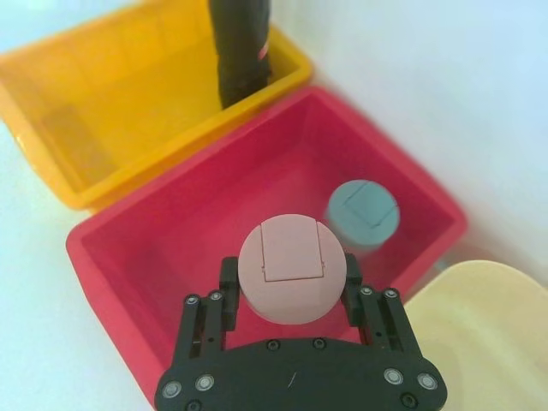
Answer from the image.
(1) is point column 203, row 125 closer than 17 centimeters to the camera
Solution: no
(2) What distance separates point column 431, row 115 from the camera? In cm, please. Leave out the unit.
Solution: 24.5
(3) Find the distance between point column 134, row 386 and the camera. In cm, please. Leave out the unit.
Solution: 25.6
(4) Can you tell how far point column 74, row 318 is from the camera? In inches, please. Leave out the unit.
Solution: 10.8
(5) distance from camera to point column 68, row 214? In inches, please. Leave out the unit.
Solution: 12.0
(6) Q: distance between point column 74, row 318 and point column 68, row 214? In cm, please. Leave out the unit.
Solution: 9.3
